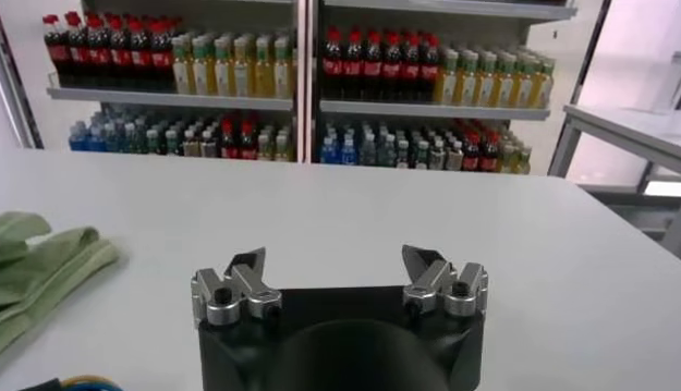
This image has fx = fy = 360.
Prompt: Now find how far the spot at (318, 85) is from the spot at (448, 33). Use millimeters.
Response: roughly 657 millimeters

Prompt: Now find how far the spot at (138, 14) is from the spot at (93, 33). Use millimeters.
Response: roughly 281 millimeters

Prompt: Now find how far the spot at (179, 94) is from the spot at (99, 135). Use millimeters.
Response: roughly 375 millimeters

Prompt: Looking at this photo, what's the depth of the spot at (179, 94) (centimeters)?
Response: About 129.6 centimeters from the camera.

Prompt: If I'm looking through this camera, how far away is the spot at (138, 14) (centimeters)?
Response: About 144.6 centimeters.

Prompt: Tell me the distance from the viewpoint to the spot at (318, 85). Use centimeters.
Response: It's about 124.9 centimeters away.

